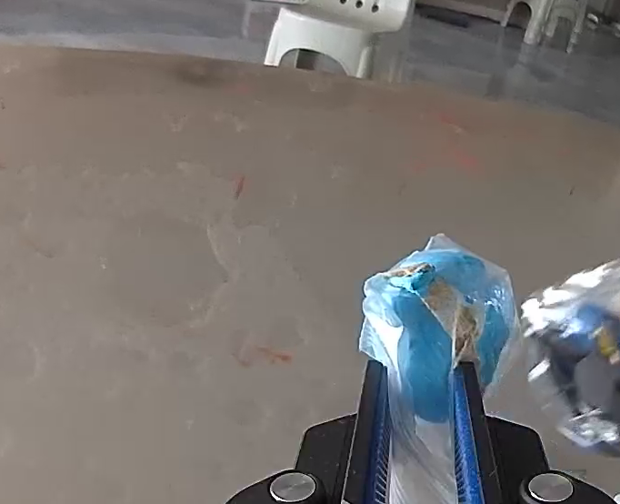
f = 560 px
Question: What's the camera-distance offset of pixel 260,185 beyond pixel 566,326 (inches)?
Answer: 6

Question: When you look at this picture and think about how far things are from the camera, which would you say is nearer, pixel 414,190 or pixel 182,317?
Answer: pixel 182,317

Question: Out of pixel 60,296 and pixel 134,3, which one is the farther away?
Answer: pixel 134,3

Question: Depth estimate for pixel 178,197, please. Report lengths in inches.
Answer: 12

Question: Based on this photo, what's the distance between pixel 60,296 and pixel 260,185 (inches)?
Answer: 5

Question: How far off is pixel 178,197 from pixel 414,190 (inches)?
Answer: 6

